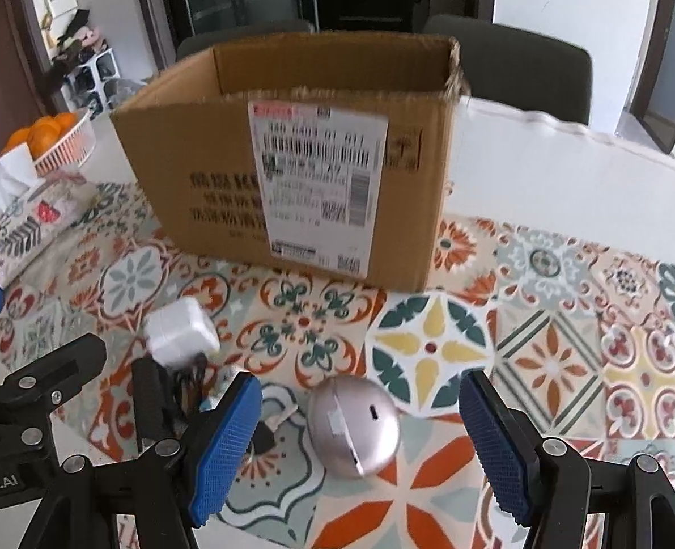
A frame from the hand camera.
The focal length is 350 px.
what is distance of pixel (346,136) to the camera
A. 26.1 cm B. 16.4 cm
B.
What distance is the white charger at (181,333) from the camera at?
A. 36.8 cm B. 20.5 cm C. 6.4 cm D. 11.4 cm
B.
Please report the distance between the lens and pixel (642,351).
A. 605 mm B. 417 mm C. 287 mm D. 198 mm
D.
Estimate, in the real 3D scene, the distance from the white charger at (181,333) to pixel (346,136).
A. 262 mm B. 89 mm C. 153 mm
C.
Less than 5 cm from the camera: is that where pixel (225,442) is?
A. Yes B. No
B.
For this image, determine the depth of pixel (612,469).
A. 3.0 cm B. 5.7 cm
B.
